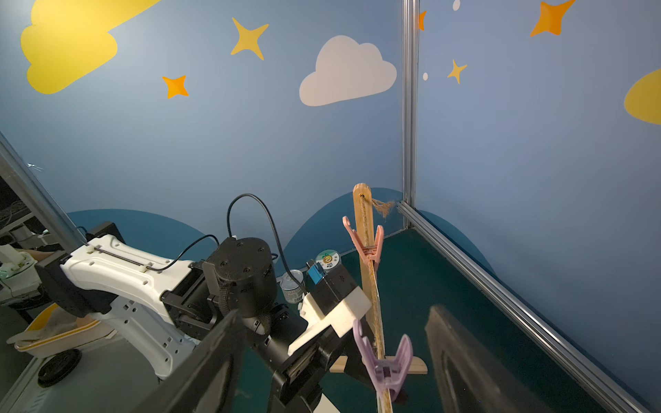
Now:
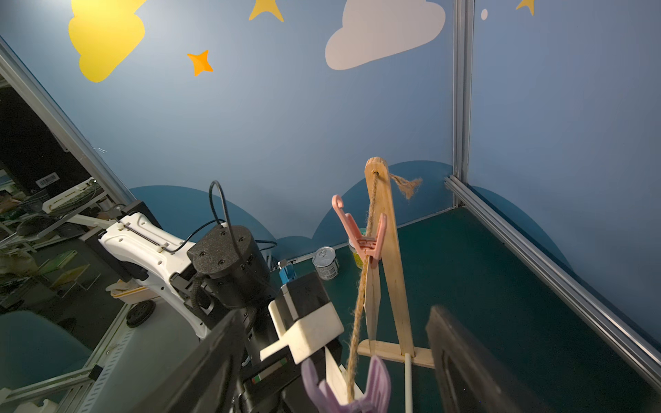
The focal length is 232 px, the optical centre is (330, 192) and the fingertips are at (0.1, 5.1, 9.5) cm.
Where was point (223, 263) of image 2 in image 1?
[249, 271]
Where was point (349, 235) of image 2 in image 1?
[356, 245]
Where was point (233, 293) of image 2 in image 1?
[246, 304]
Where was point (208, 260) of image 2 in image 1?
[231, 269]
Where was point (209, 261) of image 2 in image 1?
[233, 269]
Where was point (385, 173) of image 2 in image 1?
[369, 196]
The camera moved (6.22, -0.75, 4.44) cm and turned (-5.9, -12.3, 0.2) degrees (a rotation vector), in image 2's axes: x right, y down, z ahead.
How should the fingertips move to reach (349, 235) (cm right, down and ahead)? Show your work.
In image 1: (356, 245)
Lens distortion: small
Without the rotation = (356, 245) rotated by (5.9, 12.3, -0.2) degrees = (408, 222)
Shift in x = 408 - 349 = 59 px
Pixels from centre = 408 - 330 = 78 px
Depth = (focal length * move right - pixels from centre * move ahead) / shift = (232 * 6.22 - 78 * 4.44) / 59 = (1443.04 - 346.32) / 59 = 1096.72 / 59 = 18.6 cm
Right of the camera ≈ 1.5 cm
Down from the camera ≈ 3.2 cm
Offset = (right, down, depth) - fingertips = (1.5, 3.2, 18.6) - (0.1, 5.1, 9.5) = (1.4, -1.9, 9.1) cm
Between the fingers? no
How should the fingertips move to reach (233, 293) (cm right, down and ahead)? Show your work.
In image 1: (246, 304)
Lens distortion: small
Without the rotation = (246, 304) rotated by (5.9, 12.3, -0.2) degrees = (302, 271)
Shift in x = 302 - 233 = 69 px
Pixels from centre = 302 - 330 = -28 px
Depth = (focal length * move right - pixels from centre * move ahead) / shift = (232 * 6.22 - (-28) * 4.44) / 69 = (1443.04 - (-124.32)) / 69 = 1567.36 / 69 = 22.7 cm
Right of the camera ≈ -9.5 cm
Down from the camera ≈ 9.2 cm
Offset = (right, down, depth) - fingertips = (-9.5, 9.2, 22.7) - (0.1, 5.1, 9.5) = (-9.6, 4.1, 13.2) cm
Between the fingers? no
